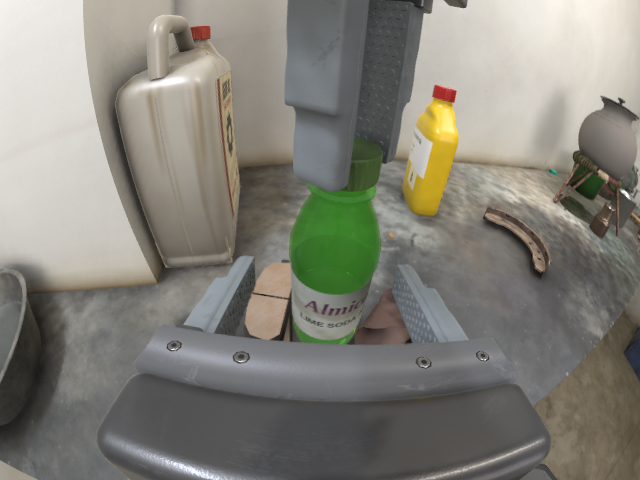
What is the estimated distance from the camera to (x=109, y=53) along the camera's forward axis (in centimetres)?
16.1

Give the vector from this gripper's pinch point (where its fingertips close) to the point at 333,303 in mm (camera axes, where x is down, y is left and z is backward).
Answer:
(12, -4, 22)

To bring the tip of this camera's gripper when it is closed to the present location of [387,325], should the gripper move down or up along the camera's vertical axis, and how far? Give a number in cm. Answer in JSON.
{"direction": "down", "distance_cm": 5.8}

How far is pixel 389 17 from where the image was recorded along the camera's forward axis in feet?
0.259

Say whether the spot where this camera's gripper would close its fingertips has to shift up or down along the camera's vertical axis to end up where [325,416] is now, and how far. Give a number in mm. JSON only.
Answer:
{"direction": "down", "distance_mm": 17}

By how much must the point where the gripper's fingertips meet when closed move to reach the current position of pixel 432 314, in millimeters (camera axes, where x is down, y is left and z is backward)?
(12, -47, 53)

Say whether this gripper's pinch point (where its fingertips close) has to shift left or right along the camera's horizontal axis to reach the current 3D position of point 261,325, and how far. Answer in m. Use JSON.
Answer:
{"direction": "left", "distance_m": 0.059}

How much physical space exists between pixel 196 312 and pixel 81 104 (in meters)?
0.227

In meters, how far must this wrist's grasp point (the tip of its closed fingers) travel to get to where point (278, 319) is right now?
0.113

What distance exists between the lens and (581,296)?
1.033 ft

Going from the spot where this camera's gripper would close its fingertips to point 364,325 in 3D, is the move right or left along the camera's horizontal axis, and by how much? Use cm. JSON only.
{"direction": "right", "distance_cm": 3.7}

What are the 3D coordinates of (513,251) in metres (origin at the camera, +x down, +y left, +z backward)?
(0.021, -0.352, -0.401)

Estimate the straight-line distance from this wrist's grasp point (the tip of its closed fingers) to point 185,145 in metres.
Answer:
0.188

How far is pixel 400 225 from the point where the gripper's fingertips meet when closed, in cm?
30.6

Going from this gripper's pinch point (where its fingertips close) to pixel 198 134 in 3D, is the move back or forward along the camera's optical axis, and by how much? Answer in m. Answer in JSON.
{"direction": "forward", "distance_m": 0.063}

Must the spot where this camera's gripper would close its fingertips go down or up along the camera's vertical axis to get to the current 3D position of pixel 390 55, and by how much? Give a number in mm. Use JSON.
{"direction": "up", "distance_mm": 97}

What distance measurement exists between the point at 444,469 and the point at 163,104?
11.40 inches

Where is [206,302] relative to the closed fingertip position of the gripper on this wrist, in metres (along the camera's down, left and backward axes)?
(0.006, 0.053, 0.054)

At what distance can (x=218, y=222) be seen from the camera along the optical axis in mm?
297

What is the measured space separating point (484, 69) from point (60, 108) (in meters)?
0.843
